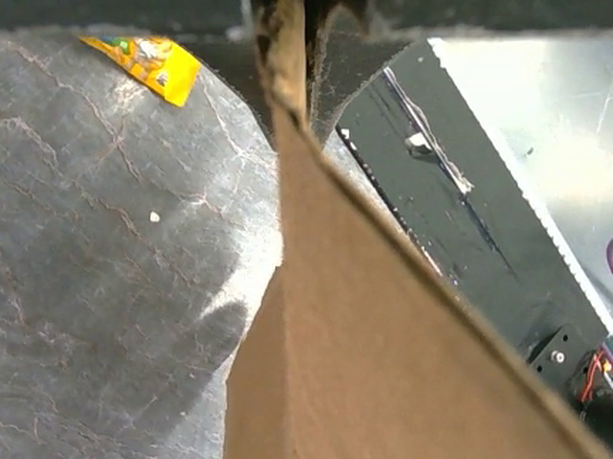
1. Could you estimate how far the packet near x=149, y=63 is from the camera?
Approx. 35.9 cm
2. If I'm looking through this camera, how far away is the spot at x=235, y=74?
Approx. 9.0 cm
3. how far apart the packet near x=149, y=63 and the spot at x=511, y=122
Approx. 31.7 cm
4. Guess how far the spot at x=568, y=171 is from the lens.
Approx. 52.3 cm
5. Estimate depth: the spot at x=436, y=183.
Approx. 46.4 cm
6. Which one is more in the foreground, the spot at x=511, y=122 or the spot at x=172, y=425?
The spot at x=172, y=425
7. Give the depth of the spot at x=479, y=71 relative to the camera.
Approx. 48.1 cm
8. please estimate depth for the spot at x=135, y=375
Approx. 36.9 cm
